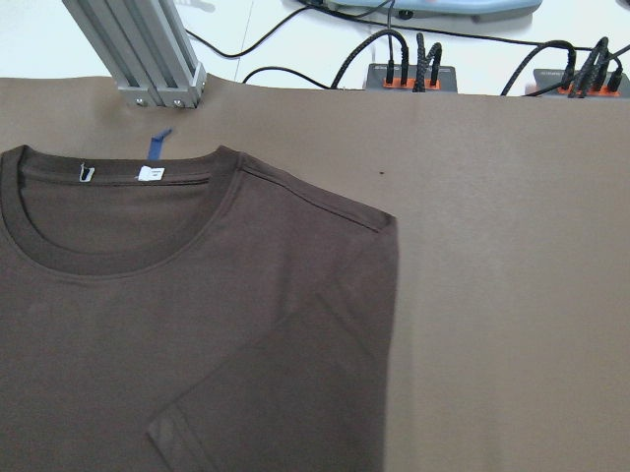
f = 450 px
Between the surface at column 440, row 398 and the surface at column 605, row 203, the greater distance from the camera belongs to the surface at column 605, row 203.
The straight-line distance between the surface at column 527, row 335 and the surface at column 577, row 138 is 164 mm.
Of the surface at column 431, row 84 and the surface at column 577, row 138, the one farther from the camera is the surface at column 431, row 84.
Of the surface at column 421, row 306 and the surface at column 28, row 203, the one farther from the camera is the surface at column 28, row 203.
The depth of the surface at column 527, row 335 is 297 mm.
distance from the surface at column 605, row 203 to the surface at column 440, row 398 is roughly 187 mm
